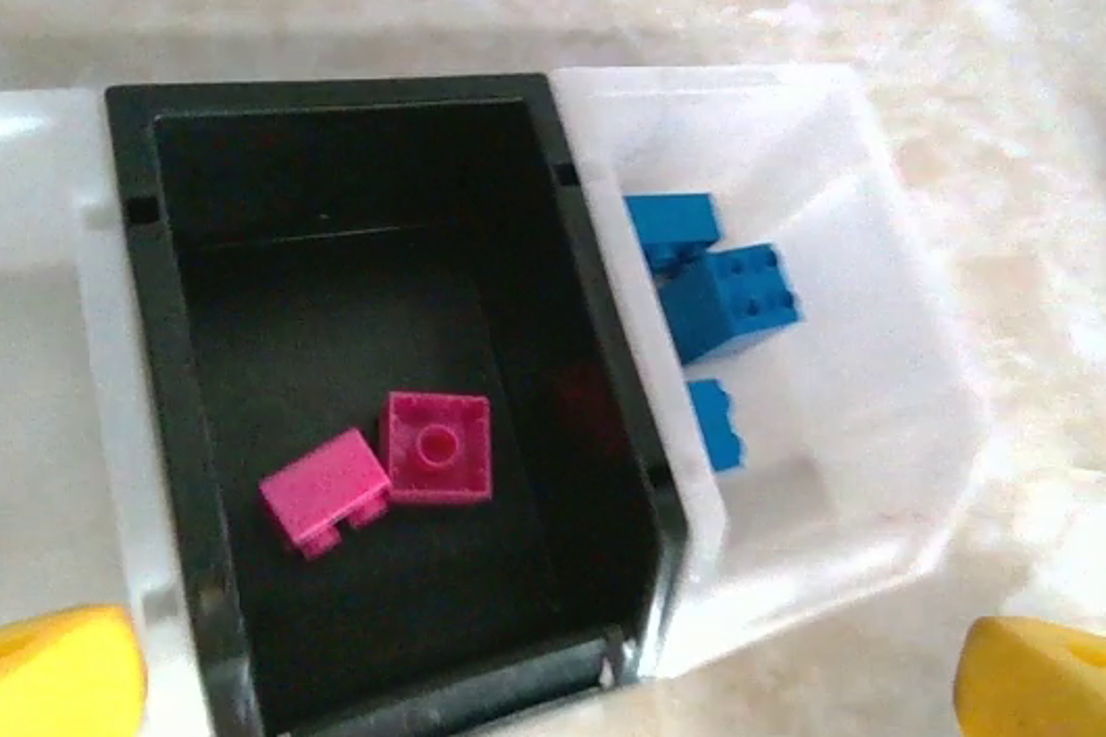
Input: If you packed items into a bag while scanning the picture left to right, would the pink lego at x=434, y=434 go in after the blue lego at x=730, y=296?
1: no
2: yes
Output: 1
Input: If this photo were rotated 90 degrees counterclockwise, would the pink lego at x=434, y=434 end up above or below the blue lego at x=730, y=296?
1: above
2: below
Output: 2
